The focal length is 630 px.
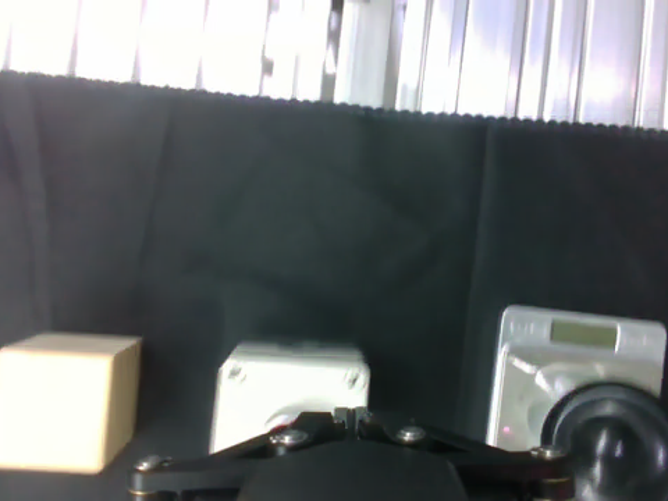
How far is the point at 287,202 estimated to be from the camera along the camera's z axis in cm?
39.3

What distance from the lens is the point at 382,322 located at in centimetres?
39.4

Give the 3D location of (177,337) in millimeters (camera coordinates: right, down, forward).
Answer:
(-96, 54, 394)

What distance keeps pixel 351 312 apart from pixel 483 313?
0.084 meters

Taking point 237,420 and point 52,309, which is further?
point 52,309

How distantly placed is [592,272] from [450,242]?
0.092 meters

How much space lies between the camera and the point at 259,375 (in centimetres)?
30.4

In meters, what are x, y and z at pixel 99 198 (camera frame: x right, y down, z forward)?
(-0.143, -0.032, 0.392)

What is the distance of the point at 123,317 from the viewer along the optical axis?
1.292ft

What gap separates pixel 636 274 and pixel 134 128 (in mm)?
327

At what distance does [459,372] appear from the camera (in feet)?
1.294

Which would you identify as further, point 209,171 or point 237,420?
point 209,171

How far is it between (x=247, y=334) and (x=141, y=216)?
0.097 m

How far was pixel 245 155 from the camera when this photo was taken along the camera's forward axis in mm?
392

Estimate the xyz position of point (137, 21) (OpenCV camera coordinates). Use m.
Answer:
(-0.120, -0.140, 0.392)

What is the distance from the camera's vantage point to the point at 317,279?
0.394m

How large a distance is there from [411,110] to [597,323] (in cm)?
17.5

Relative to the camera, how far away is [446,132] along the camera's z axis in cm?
39.3

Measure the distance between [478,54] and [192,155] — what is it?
0.189 m

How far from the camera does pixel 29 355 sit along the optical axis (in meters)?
0.334
